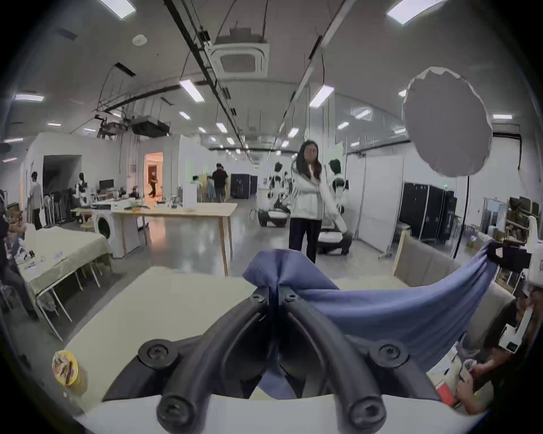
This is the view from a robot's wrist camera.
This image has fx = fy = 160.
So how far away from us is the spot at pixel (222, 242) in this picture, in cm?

183.2 centimetres

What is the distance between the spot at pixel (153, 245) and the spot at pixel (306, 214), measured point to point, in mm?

2649 millimetres

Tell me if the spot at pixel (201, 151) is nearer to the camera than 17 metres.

Yes

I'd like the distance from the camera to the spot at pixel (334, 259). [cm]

238.3 centimetres

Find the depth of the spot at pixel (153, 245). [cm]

236.3 centimetres

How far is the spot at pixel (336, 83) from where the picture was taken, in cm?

422.3 centimetres

